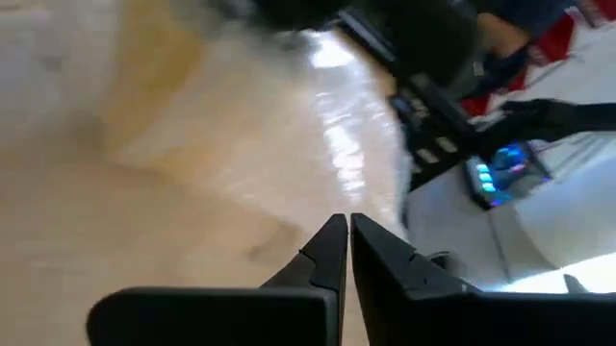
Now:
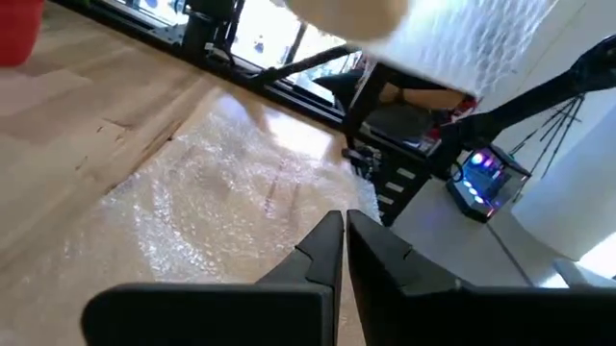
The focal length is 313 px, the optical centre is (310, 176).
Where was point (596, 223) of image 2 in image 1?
[594, 241]
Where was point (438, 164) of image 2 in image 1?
[486, 144]
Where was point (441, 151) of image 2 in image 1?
[494, 130]
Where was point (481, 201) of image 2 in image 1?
[490, 189]
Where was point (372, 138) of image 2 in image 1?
[423, 93]
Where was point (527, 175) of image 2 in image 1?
[547, 176]
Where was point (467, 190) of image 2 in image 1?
[480, 174]
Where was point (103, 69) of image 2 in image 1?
out of view
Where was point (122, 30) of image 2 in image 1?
out of view
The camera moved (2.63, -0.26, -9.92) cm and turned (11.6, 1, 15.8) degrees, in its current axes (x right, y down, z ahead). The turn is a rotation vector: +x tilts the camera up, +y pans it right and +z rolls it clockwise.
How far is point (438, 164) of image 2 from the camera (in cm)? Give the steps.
Same point in image 1: (486, 144)
Lens distortion: small
Without the rotation = (486, 144) rotated by (-11.6, -1, -15.8) degrees = (470, 162)
Parallax in x = 470 - 438 = 32 px
Pixels from centre = 470 - 310 = 160 px
Depth = (focal length * move right - pixels from centre * move ahead) / parallax = (313 * 2.63 - 160 * (-9.92)) / 32 = (823.19 - (-1587.2)) / 32 = 2410.39 / 32 = 75.3 cm
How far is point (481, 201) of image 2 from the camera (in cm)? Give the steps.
Same point in image 1: (490, 189)
Lens distortion: small
Without the rotation = (490, 189) rotated by (-11.6, -1, -15.8) degrees = (491, 203)
Parallax in x = 491 - 481 = 10 px
Pixels from centre = 491 - 310 = 181 px
Depth = (focal length * move right - pixels from centre * move ahead) / parallax = (313 * 2.63 - 181 * (-9.92)) / 10 = (823.19 - (-1795.52)) / 10 = 2618.71 / 10 = 261.9 cm
